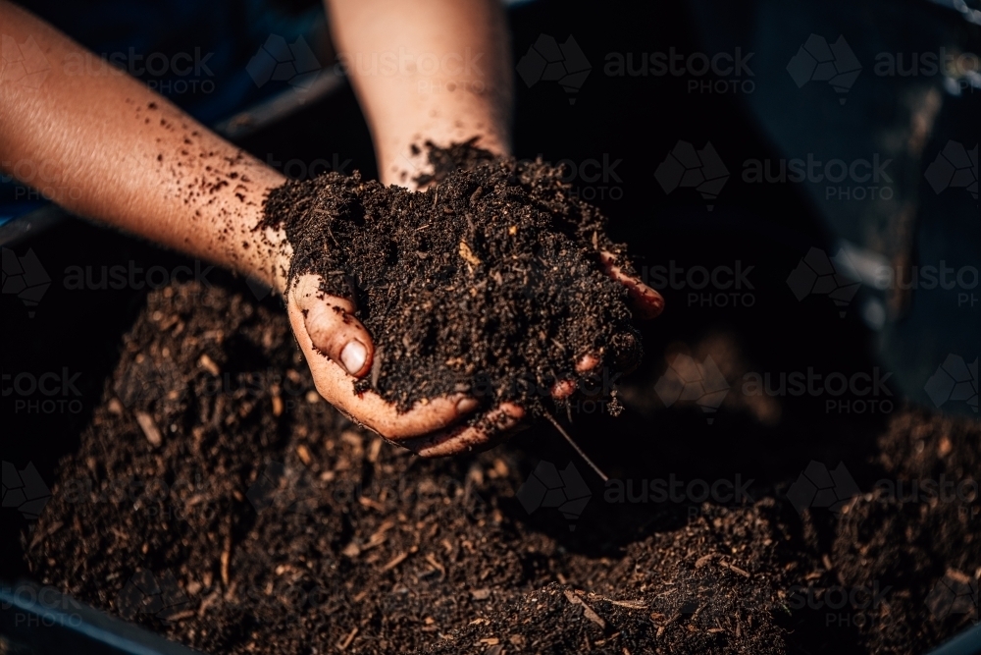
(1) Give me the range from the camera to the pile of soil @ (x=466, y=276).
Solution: Approx. 41.3cm.
